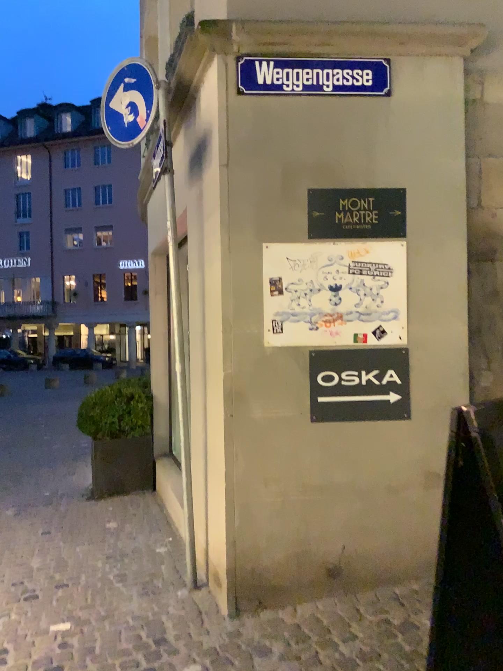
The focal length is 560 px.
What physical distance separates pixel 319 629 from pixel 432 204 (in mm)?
2290

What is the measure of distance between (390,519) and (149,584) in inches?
62.2

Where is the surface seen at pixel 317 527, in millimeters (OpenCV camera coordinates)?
(365, 1087, 3041)

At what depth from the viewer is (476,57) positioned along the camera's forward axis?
3242 millimetres

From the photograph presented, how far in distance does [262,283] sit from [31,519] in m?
3.25

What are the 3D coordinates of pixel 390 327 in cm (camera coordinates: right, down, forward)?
(77, 0, 307)

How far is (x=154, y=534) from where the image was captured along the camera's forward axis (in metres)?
4.43

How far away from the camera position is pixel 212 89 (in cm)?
305

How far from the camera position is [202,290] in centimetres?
307

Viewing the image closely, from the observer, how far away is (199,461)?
323cm

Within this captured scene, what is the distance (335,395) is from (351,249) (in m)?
0.81

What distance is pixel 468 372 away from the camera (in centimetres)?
311

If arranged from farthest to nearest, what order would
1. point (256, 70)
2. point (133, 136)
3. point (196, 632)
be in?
1. point (133, 136)
2. point (256, 70)
3. point (196, 632)

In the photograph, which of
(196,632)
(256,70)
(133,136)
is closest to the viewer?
(196,632)

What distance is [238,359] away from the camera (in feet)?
9.92

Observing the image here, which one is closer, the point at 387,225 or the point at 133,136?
the point at 387,225

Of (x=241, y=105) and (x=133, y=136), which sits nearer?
(x=241, y=105)

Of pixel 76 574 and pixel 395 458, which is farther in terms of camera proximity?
pixel 76 574

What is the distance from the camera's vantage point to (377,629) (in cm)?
265

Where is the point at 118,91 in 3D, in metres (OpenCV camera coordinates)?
(-0.85, -1.51, 3.54)

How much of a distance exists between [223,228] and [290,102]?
2.58ft

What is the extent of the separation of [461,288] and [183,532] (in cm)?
226

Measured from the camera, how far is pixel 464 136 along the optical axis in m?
3.19
